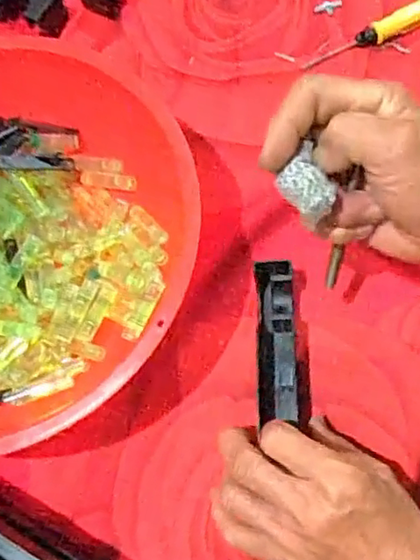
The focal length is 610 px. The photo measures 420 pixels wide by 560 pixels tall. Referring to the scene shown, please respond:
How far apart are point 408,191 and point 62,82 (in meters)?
0.239

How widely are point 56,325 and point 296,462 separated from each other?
181 millimetres

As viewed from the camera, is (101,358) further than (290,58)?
No

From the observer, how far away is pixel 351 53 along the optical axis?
456 mm

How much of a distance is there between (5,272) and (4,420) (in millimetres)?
93

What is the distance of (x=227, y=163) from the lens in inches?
16.82

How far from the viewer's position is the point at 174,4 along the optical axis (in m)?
0.494

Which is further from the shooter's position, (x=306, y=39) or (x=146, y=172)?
(x=306, y=39)

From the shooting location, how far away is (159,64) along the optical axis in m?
0.472

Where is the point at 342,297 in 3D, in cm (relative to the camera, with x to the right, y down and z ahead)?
(8.7, 1.2, 38.6)

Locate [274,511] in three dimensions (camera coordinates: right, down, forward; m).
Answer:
(0.032, 0.115, 0.291)

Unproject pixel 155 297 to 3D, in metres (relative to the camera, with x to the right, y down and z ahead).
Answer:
(-0.030, 0.012, 0.366)

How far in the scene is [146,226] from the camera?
39.0 centimetres

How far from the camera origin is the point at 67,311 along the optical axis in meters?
0.392

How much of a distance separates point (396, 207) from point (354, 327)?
4.55 inches

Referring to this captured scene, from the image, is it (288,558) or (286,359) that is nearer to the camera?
(288,558)

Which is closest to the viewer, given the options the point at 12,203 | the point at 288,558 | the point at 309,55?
the point at 288,558

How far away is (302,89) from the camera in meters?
0.287

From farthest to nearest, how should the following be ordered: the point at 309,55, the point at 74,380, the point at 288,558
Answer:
the point at 309,55
the point at 74,380
the point at 288,558

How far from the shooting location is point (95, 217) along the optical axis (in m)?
0.417

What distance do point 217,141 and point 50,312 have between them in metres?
0.162

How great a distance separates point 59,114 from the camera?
0.425 m

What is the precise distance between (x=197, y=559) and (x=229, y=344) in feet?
0.432
